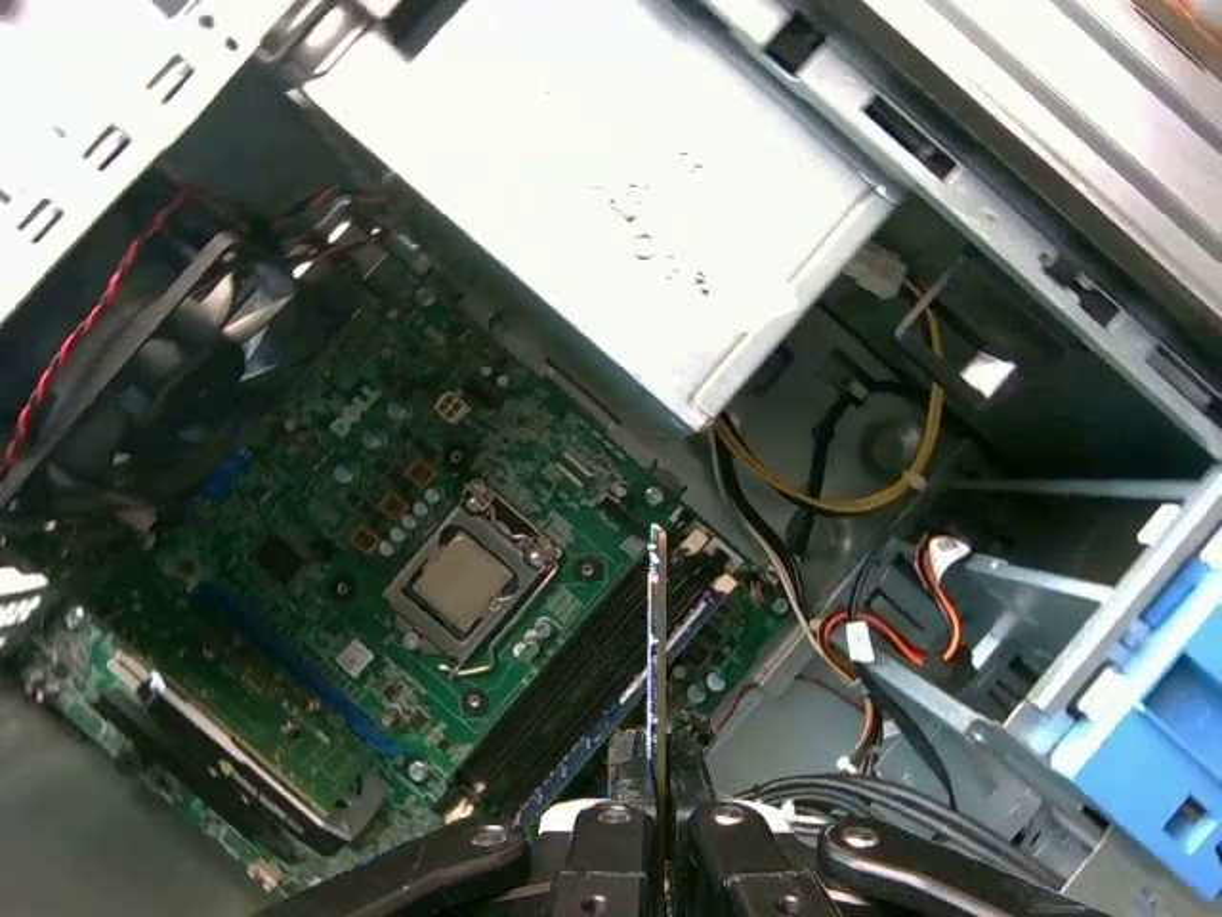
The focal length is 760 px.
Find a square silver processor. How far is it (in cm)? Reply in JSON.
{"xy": [485, 562], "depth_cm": 32.2}
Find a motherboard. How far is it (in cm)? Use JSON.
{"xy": [371, 644], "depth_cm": 32.7}
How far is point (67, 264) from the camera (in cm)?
17.6
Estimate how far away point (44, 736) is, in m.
0.312
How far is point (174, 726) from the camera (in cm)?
25.7
